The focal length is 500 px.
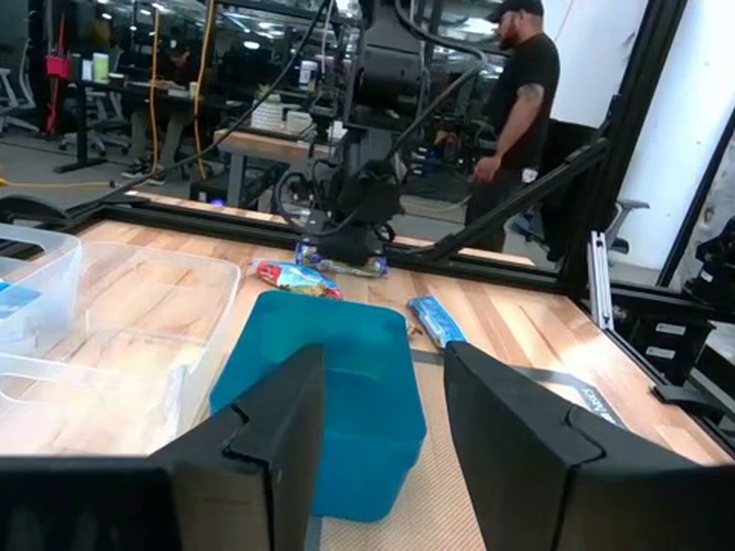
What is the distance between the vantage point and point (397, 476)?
0.929ft

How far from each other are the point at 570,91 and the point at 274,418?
4088 millimetres

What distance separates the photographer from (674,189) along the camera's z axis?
127.43 inches

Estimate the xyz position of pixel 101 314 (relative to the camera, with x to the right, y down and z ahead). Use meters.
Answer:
(-0.260, 0.038, 0.470)

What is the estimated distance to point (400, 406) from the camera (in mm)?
365

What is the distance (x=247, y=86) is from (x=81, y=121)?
1.250 m

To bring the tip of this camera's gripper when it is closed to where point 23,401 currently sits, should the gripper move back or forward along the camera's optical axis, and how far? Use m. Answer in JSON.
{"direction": "forward", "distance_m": 0.175}

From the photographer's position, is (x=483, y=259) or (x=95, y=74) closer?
(x=483, y=259)

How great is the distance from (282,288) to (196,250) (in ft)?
0.542

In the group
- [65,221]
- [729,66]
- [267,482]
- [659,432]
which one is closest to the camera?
[267,482]

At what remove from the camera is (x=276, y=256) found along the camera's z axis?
72.3cm

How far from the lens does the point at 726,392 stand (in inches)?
94.59

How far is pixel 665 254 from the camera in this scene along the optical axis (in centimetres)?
331.3

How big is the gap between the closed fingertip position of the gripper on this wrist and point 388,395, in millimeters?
322

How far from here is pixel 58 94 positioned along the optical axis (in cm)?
359.1

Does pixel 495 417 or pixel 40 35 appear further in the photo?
pixel 40 35

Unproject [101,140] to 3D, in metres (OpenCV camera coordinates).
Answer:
(-2.040, -1.040, 3.700)

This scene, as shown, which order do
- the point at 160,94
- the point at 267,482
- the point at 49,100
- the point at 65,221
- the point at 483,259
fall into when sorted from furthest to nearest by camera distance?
the point at 49,100
the point at 160,94
the point at 483,259
the point at 65,221
the point at 267,482

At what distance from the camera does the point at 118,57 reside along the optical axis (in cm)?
336.8

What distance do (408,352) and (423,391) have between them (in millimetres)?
97

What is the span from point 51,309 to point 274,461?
0.409 metres

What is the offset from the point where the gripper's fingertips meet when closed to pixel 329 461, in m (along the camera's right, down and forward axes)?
(-0.026, 0.085, 0.167)

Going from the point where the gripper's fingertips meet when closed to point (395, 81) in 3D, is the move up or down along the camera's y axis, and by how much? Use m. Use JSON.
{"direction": "up", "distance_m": 0.210}

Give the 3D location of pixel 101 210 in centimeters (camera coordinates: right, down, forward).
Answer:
(-39.8, -9.7, 72.1)

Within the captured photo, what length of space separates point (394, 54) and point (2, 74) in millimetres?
4485

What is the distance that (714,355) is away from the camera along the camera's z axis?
2545 millimetres

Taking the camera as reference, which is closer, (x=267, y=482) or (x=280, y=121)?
(x=267, y=482)
